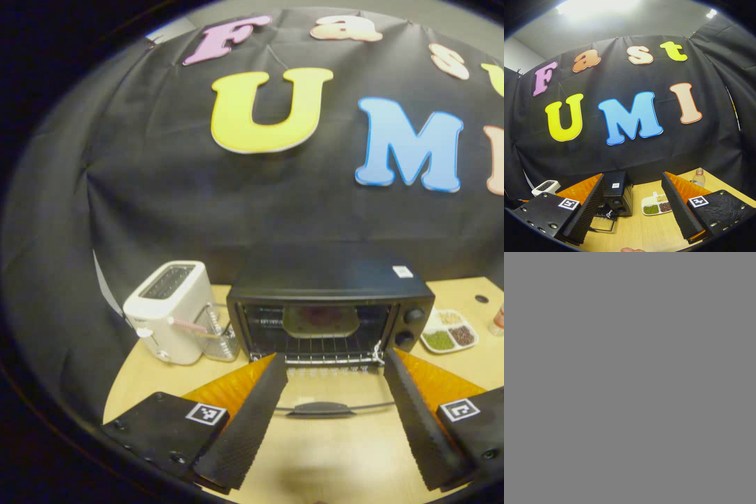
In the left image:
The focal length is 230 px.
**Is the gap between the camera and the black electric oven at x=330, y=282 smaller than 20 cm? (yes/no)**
No.

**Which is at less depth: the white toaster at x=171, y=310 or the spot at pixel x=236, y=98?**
white toaster at x=171, y=310

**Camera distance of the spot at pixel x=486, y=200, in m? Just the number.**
0.415

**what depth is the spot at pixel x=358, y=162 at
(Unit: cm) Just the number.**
50.6

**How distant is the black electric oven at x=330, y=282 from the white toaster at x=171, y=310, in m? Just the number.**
0.296

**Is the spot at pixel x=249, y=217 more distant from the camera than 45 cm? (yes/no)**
Yes.

